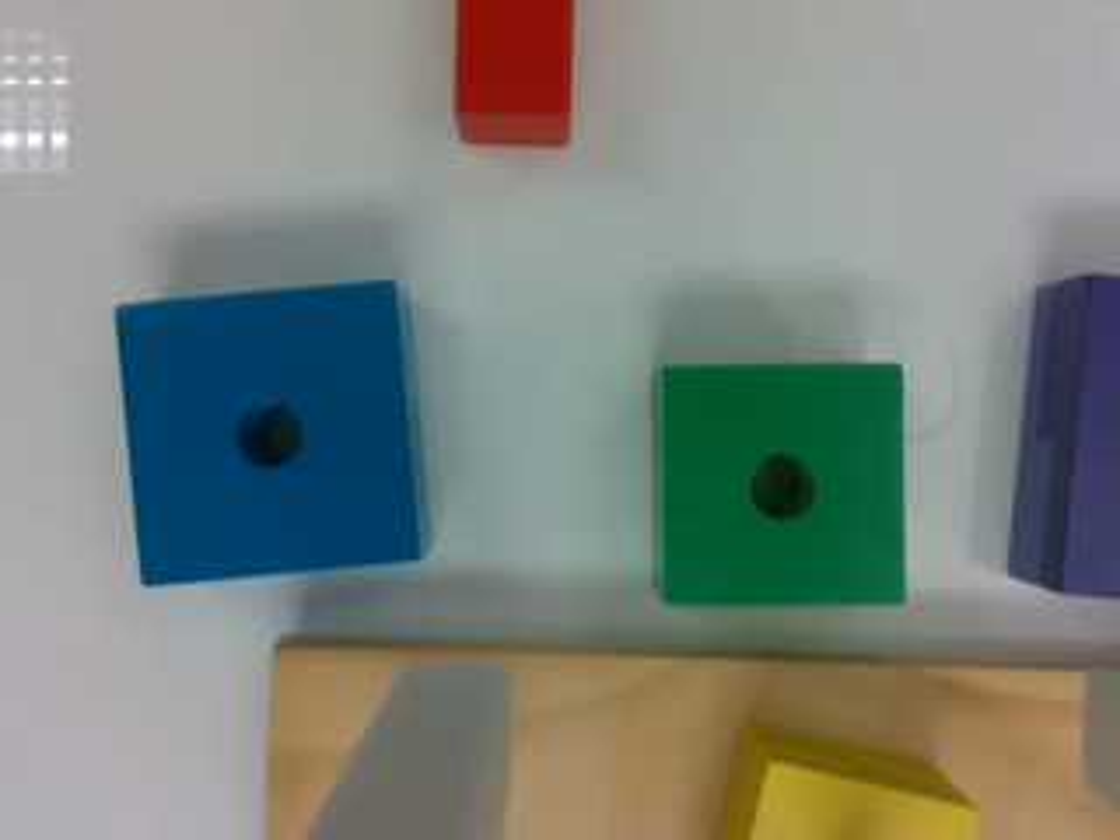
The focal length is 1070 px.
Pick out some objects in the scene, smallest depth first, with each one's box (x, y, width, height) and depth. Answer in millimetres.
yellow block: [721, 724, 259, 116], 248 mm
red block: [455, 0, 119, 147], 266 mm
purple block: [1008, 276, 112, 322], 271 mm
wooden board: [266, 648, 854, 192], 279 mm
blue square block: [116, 280, 311, 304], 289 mm
green square block: [658, 364, 248, 242], 292 mm

